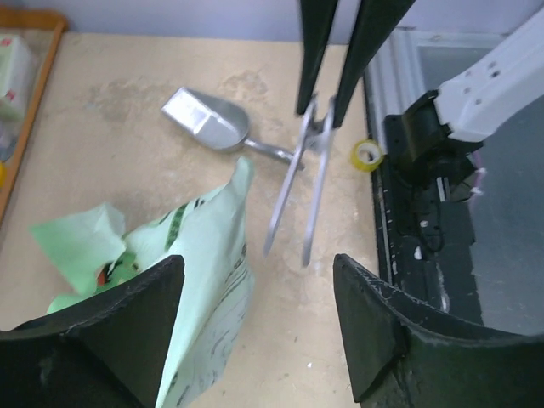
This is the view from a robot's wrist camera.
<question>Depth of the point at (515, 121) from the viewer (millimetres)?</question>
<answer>544mm</answer>
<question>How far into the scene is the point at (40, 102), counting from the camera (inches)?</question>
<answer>20.5in</answer>
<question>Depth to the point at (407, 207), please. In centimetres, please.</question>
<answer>48.0cm</answer>
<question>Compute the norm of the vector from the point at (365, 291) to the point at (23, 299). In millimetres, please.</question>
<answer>487mm</answer>
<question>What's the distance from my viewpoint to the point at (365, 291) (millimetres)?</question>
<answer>101mm</answer>
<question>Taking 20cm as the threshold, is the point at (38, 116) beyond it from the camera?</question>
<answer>Yes</answer>
